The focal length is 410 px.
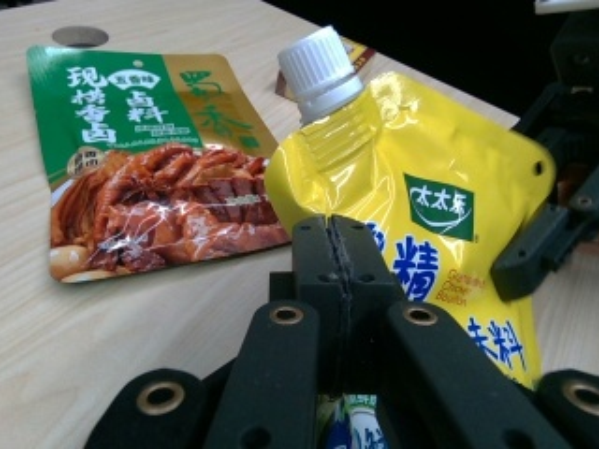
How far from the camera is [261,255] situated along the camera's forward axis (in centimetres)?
24.1

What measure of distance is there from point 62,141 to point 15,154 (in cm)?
3.0

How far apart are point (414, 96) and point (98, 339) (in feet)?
0.574

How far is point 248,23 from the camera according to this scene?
0.471 metres

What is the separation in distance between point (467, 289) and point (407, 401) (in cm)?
9.7

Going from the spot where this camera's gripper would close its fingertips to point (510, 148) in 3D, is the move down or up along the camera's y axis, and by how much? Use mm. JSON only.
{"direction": "up", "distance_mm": 39}

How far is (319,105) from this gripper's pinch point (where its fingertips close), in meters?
0.050

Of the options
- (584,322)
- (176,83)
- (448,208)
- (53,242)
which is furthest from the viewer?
(176,83)

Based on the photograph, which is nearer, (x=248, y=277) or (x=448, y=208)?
(x=448, y=208)

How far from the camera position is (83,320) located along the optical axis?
7.62 inches

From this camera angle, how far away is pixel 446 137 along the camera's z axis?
15.5 cm

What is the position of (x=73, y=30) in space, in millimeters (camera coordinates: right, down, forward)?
(-218, -187, 386)

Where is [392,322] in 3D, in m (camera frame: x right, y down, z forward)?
(0.016, 0.017, 0.070)

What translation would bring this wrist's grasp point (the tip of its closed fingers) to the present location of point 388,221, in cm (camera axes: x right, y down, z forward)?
(2.2, -0.8, 2.0)

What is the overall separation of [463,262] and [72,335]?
0.175 meters

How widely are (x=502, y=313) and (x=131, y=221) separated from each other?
191 millimetres

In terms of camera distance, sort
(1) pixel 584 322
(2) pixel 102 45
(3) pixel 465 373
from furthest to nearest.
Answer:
(2) pixel 102 45 → (1) pixel 584 322 → (3) pixel 465 373

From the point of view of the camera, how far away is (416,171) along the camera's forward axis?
146 millimetres

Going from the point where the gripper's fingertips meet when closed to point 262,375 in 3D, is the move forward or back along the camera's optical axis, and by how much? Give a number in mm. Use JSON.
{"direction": "back", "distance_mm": 58}

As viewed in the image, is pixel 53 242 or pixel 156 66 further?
pixel 156 66

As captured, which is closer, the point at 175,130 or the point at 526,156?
the point at 526,156

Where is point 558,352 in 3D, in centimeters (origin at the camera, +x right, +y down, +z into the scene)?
(14.9, 7.4, 23.5)

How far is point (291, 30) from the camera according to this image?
0.478m

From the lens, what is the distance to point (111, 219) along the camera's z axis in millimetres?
223

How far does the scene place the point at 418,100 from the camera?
0.496 ft

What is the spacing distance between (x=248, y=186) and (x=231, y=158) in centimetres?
3.2

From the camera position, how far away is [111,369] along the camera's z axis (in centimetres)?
18.1
